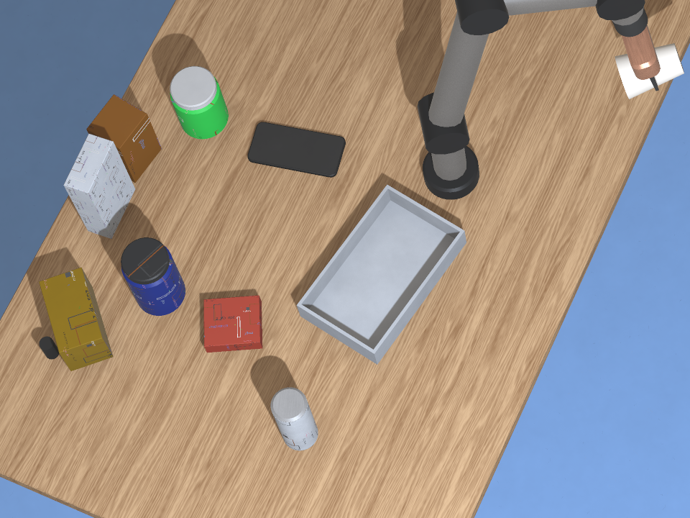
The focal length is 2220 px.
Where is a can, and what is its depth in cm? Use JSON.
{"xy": [294, 419], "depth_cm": 316.2}
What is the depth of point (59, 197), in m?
4.48
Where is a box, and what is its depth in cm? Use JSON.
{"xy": [100, 185], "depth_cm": 334.1}
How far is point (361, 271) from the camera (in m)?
3.38
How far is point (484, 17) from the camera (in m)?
2.94
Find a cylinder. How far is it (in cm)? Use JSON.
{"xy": [49, 347], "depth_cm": 335.1}
